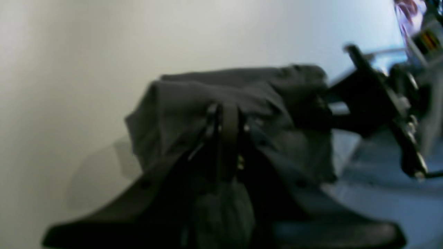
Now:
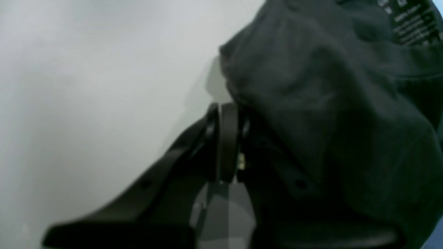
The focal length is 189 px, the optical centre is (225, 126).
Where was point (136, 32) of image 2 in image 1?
out of view
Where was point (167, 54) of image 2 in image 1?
[166, 10]
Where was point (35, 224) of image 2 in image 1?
[72, 112]
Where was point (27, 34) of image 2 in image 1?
out of view
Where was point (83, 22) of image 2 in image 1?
out of view
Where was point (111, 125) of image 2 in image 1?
[128, 51]
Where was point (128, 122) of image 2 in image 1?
[140, 51]
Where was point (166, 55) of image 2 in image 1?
[165, 10]
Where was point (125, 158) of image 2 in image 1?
[137, 75]
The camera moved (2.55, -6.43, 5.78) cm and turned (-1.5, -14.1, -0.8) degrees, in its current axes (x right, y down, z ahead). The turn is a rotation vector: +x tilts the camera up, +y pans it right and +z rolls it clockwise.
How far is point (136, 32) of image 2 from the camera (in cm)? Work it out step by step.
In image 1: out of view, so can't triangulate
Estimated depth: about 10.6 cm
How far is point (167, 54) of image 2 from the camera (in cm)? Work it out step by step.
In image 1: (166, 10)
Lens distortion: small
With the camera's turn undone = (166, 10) rotated by (1.5, 14.1, 0.8) degrees = (215, 8)
Disparity in x = 215 - 167 = 48 px
Pixels from centre = 215 - 225 = -10 px
Depth = (focal length * move right - pixels from centre * move ahead) / disparity = (189 * 2.55 - (-10) * 5.78) / 48 = (481.95 - (-57.8)) / 48 = 539.75 / 48 = 11.2 cm
